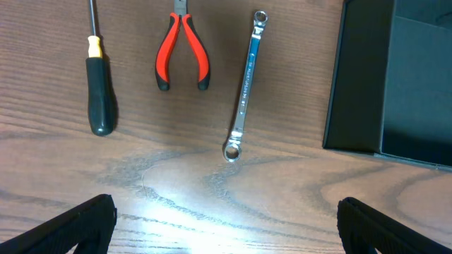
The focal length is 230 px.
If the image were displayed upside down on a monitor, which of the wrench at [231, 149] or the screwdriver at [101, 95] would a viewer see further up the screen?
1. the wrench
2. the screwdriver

1

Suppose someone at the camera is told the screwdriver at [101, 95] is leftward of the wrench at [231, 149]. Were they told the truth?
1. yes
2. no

1

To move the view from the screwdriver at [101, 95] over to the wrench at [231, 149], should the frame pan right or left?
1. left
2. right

2

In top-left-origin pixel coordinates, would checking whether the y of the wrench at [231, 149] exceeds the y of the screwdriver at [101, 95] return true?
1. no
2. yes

2

